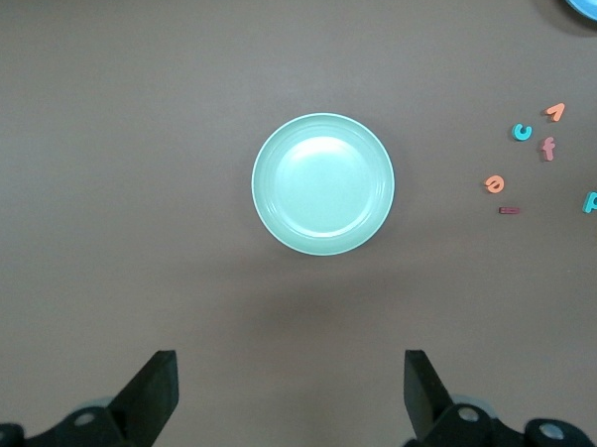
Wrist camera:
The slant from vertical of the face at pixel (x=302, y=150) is 88°.
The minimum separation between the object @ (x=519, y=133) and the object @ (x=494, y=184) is 6 centimetres.
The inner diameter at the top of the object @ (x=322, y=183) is 19 centimetres.
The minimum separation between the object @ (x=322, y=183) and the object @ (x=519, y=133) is 18 centimetres.
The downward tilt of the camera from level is 81°.
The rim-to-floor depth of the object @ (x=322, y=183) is 2 centimetres.
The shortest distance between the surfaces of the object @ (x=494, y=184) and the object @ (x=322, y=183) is 14 centimetres.
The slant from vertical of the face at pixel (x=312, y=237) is 65°.
